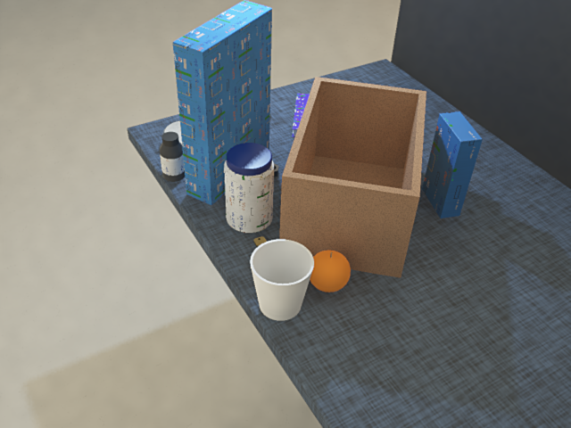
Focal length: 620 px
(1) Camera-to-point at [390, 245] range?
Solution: Approx. 95.2 centimeters
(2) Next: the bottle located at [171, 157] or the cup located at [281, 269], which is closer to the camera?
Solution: The cup
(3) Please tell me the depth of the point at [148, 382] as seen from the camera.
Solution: Approx. 167.2 centimeters
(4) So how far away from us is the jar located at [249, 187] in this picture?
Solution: Approx. 98.5 centimeters
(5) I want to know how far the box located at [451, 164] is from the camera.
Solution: Approx. 103.6 centimeters
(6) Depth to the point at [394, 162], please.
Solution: Approx. 119.9 centimeters
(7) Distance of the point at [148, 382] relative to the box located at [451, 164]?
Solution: Approx. 105.4 centimeters
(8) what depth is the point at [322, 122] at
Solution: Approx. 117.3 centimeters
